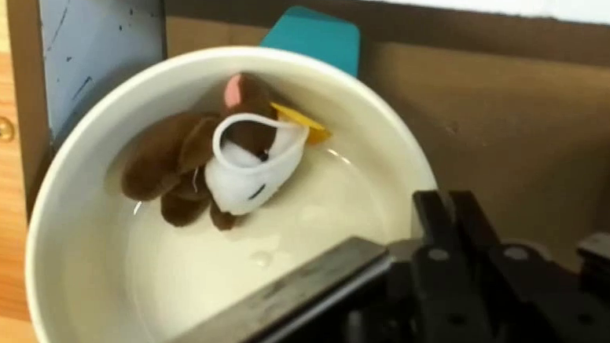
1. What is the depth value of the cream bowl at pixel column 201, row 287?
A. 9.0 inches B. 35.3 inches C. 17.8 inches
A. 9.0 inches
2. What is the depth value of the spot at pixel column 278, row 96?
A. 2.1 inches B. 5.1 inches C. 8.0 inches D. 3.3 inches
C. 8.0 inches
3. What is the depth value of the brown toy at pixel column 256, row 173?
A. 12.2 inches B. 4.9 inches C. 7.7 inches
C. 7.7 inches
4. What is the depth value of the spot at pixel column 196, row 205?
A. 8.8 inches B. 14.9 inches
A. 8.8 inches
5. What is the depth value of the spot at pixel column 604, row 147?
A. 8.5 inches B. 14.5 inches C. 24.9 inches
A. 8.5 inches
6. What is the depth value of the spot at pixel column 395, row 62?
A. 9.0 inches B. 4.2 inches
A. 9.0 inches
